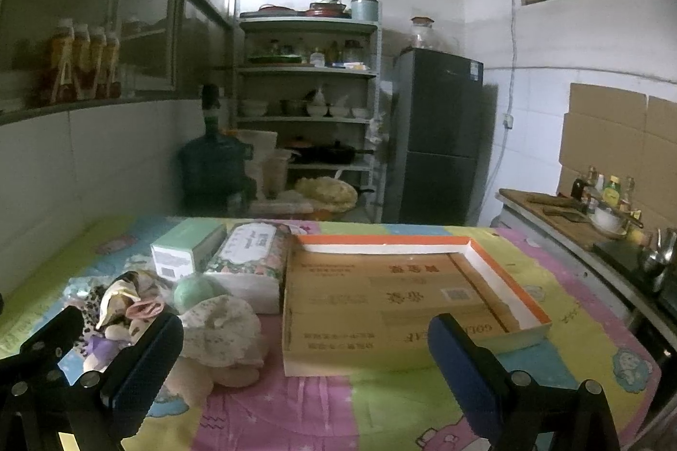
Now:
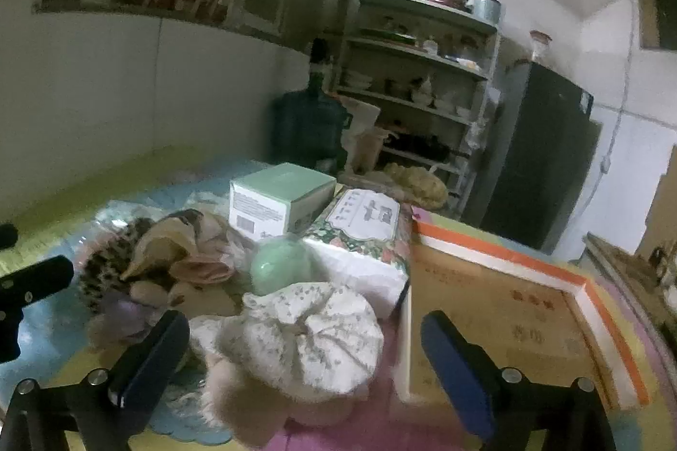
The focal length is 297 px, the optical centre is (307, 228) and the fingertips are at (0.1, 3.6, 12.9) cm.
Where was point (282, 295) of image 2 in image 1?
[194, 310]
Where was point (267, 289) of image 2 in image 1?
[184, 309]
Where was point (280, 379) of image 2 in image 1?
[199, 355]
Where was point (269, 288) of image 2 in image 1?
[186, 308]
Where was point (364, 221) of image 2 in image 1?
[245, 249]
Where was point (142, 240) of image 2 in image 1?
[103, 299]
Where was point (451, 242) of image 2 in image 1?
[332, 243]
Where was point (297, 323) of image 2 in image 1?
[206, 324]
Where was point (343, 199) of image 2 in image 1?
[231, 236]
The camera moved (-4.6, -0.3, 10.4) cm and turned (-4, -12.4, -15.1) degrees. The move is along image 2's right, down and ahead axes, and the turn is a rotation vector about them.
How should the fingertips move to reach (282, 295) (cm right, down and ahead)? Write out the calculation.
Same point in image 1: (194, 310)
Lens distortion: too large to triangulate
Depth by eye ~ 16.0 cm
Right of the camera = (x - centre x) * depth / focal length = (282 - 307) * 16.0 / 297 = -1.3 cm
Down from the camera = (y - centre y) * depth / focal length = (295 - 228) * 16.0 / 297 = 3.6 cm
From the fingertips = (right, down, depth) - fingertips = (-1.3, 3.6, 16.0) - (0.1, 3.6, 12.9) = (-1.4, 0.0, 3.1) cm
If I closed now, would that point be between the fingertips? no
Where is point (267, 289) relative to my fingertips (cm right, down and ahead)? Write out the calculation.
Same point in image 1: (184, 309)
Lens distortion: too large to triangulate
Depth by eye ~ 17.6 cm
Right of the camera = (x - centre x) * depth / focal length = (267 - 307) * 17.6 / 297 = -2.4 cm
Down from the camera = (y - centre y) * depth / focal length = (289 - 228) * 17.6 / 297 = 3.6 cm
From the fingertips = (right, down, depth) - fingertips = (-2.4, 3.6, 17.6) - (0.1, 3.6, 12.9) = (-2.5, 0.0, 4.7) cm
If I closed now, would that point be between the fingertips? no
